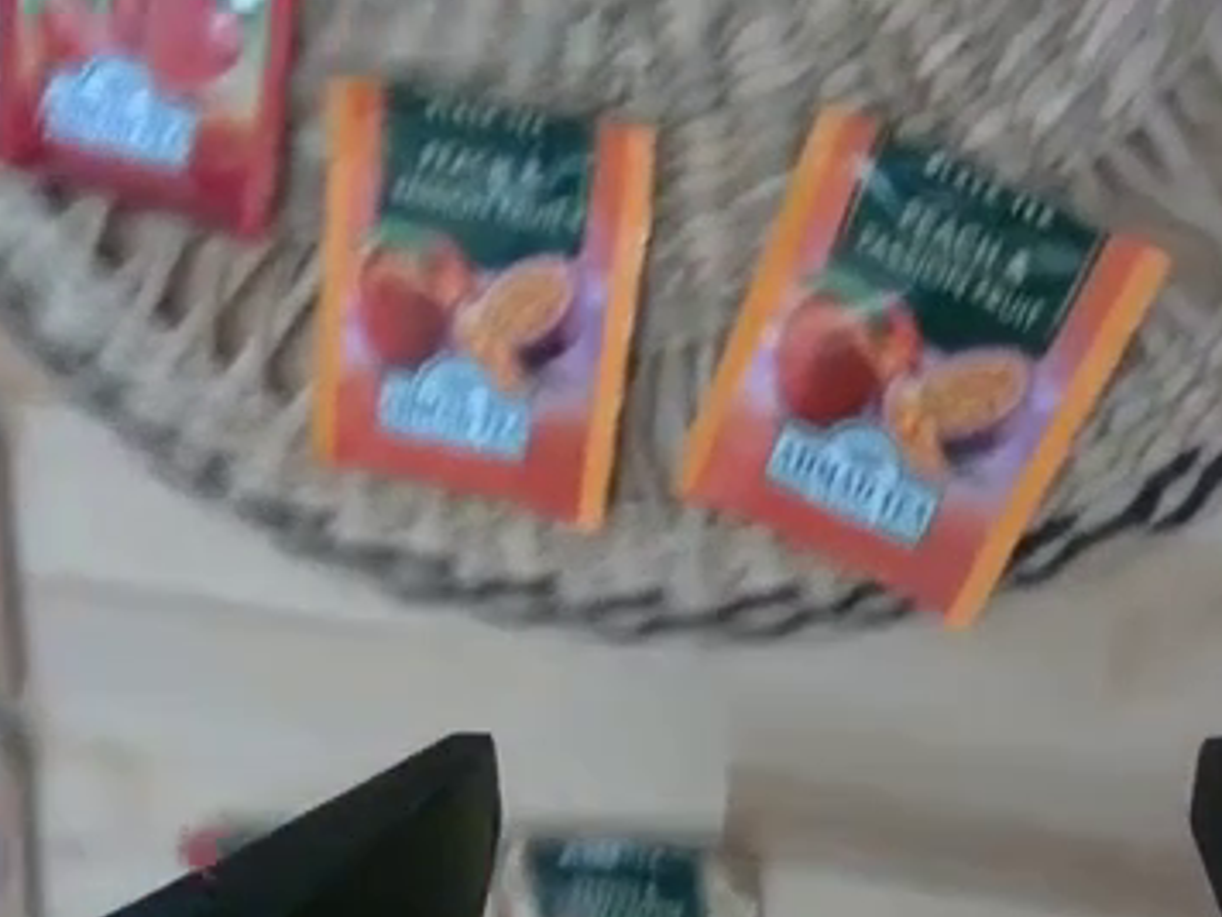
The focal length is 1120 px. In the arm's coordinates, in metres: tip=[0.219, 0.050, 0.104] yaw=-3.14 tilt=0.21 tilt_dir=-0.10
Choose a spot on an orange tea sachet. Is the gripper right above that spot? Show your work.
Orange tea sachet: pixel (489, 197)
Where the gripper would land: (919, 488)
Offset right in the image ≈ -0.085 m
Offset up in the image ≈ 0.052 m
Image right, in the arm's axes = (cos(yaw), sin(yaw)) = (cos(-3.14), sin(-3.14)) = (-1.000, -0.002)
Image up, in the arm's axes = (-sin(yaw), cos(yaw)) = (0.002, -1.000)
Move = offset right × image right + offset up × image up = -0.085 × (-1.000, -0.002) + 0.052 × (0.002, -1.000) = (0.085, -0.052) m
New position = tip + move = (0.219, 0.050) + (0.085, -0.052) = (0.304, -0.002) m
Length of the move = √(0.085² + (-0.052)²) = 0.100 m
Lined up (within 0.02 m)? 0.100 ≥ 0.02, so no
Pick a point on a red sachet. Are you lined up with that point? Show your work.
Red sachet: pixel (139, 101)
Where the gripper would land: (919, 488)
Offset right in the image ≈ -0.161 m
Offset up in the image ≈ 0.071 m
Image right, in the arm's axes = (cos(yaw), sin(yaw)) = (cos(-3.14), sin(-3.14)) = (-1.000, -0.002)
Image up, in the arm's axes = (-sin(yaw), cos(yaw)) = (0.002, -1.000)
Move = offset right × image right + offset up × image up = -0.161 × (-1.000, -0.002) + 0.071 × (0.002, -1.000) = (0.161, -0.071) m
New position = tip + move = (0.219, 0.050) + (0.161, -0.071) = (0.380, -0.021) m
Length of the move = √(0.161² + (-0.071)²) = 0.176 m
Lined up (within 0.02 m)? 0.176 ≥ 0.02, so no
